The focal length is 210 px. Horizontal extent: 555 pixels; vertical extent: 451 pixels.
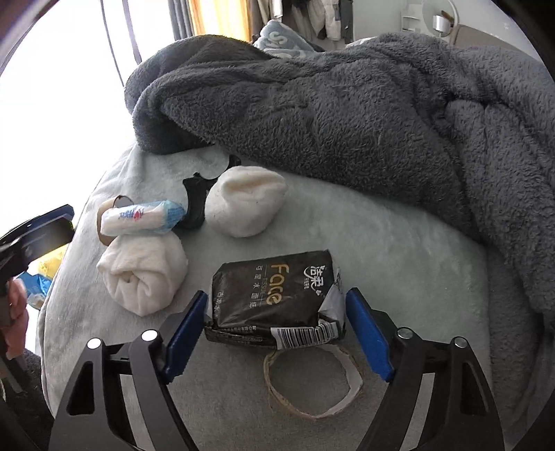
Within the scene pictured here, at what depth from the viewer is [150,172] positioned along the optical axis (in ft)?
0.80

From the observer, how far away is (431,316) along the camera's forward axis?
0.11 metres

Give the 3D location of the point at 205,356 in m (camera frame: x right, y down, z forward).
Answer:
(-0.043, 0.073, 0.107)

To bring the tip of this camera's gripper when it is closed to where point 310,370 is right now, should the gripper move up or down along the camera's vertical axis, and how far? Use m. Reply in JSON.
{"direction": "down", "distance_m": 0.040}

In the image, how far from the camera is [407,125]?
0.482ft

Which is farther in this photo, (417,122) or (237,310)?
(417,122)

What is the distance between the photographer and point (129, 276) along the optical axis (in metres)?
0.11

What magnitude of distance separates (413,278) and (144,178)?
1.018 ft

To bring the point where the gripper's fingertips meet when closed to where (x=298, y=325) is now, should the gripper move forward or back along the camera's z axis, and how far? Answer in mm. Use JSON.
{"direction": "back", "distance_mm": 41}

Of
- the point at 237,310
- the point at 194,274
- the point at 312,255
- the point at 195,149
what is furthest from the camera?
the point at 195,149

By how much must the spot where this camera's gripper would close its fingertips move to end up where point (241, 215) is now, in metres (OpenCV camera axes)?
(-0.026, -0.049, 0.013)

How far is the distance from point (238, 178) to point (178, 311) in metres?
0.10

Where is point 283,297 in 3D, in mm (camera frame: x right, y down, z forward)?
(3, 30, 99)

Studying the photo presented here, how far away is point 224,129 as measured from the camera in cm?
20.1

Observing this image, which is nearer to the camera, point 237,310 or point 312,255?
point 237,310

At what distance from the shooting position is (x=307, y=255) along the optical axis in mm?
126

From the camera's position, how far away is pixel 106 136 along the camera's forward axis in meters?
1.21

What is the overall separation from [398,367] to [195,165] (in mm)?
277

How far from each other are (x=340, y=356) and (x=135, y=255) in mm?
137

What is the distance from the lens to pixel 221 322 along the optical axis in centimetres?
9.5

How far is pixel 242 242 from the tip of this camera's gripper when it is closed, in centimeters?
5.4

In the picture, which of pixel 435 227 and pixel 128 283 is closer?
pixel 128 283

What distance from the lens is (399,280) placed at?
0.13m

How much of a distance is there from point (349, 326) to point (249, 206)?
0.10m

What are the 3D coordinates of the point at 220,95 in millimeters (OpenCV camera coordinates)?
(-63, -150, 191)

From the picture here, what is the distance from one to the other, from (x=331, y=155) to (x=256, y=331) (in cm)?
15.8

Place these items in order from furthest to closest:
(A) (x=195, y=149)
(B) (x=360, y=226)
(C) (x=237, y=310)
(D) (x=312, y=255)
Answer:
(A) (x=195, y=149) > (B) (x=360, y=226) > (D) (x=312, y=255) > (C) (x=237, y=310)
